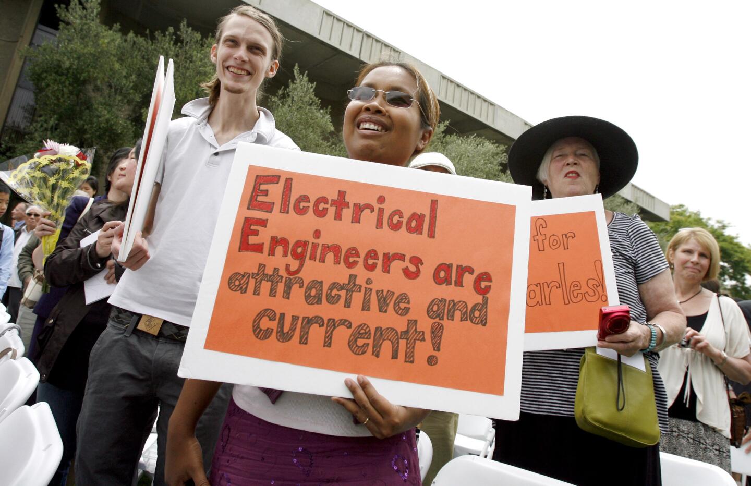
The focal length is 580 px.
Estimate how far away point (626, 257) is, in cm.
155.3
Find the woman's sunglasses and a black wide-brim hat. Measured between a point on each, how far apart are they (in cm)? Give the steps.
Woman's sunglasses: at (389, 95), depth: about 123.3 cm
Black wide-brim hat: at (586, 130), depth: about 170.2 cm
Gap across the image: about 59.2 cm
Depth gap = 170.2 - 123.3 = 46.9 cm
Distance = sqrt(gap across the image^2 + depth gap^2) = sqrt(59.2^2 + 46.9^2) = 75.5 cm
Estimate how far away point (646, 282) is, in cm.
153.8
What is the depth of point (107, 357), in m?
1.452
